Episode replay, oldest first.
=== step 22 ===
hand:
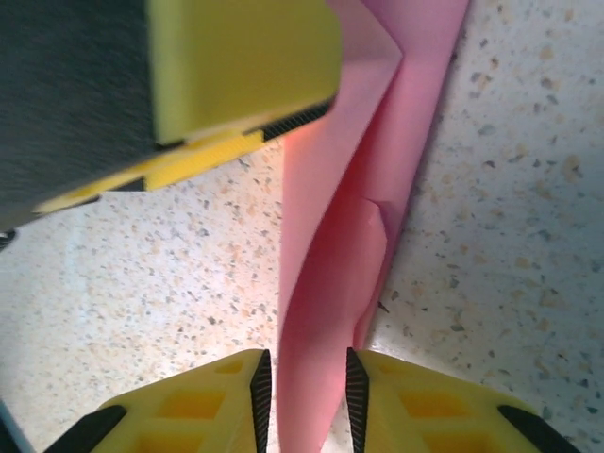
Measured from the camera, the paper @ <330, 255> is 0.115 m away.
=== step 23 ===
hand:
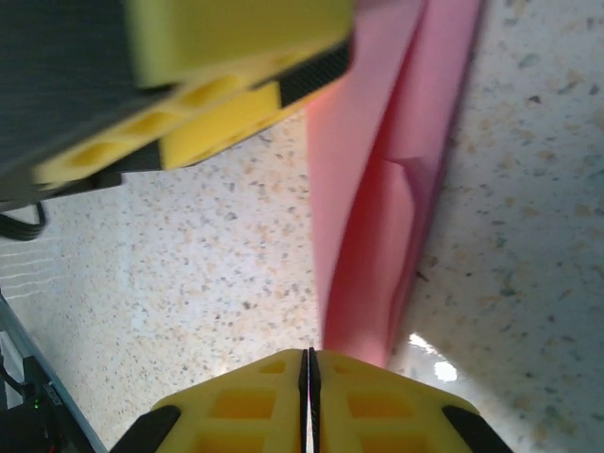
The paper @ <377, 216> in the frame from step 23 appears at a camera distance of 0.102 m.
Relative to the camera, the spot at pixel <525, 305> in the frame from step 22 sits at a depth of 0.087 m.
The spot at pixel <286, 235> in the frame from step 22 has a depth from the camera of 0.127 m.
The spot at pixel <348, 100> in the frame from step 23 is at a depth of 0.104 m.
